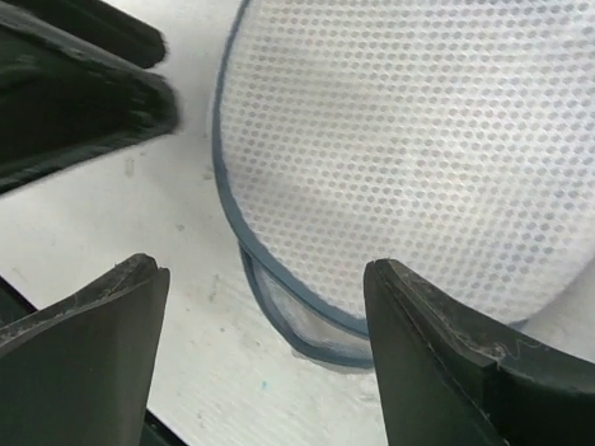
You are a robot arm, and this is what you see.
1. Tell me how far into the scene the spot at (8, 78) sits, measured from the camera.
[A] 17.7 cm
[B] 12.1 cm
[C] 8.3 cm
B
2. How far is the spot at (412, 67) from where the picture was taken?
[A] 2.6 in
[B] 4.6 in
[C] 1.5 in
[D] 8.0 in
D
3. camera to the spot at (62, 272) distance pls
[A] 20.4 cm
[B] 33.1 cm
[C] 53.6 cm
B
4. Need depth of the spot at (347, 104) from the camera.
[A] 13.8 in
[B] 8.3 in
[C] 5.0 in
B
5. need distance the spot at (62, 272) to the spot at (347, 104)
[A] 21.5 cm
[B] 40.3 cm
A
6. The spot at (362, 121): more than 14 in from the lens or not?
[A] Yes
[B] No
B
